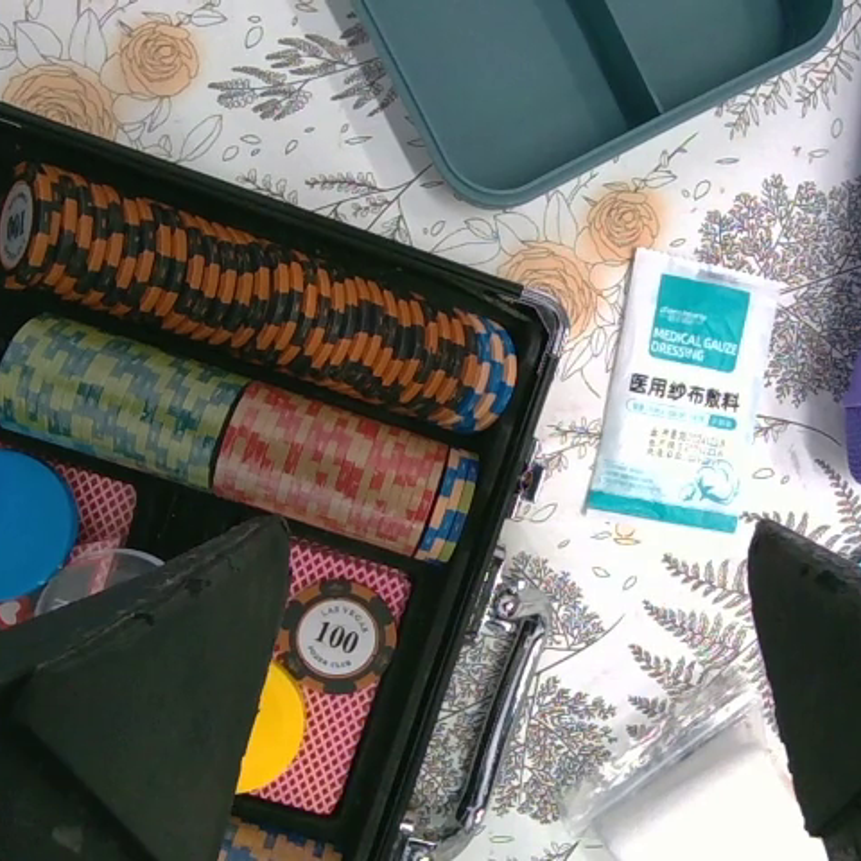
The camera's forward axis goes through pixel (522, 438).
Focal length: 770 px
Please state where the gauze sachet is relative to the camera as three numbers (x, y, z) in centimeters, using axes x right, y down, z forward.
[6.6, -3.9, 29.2]
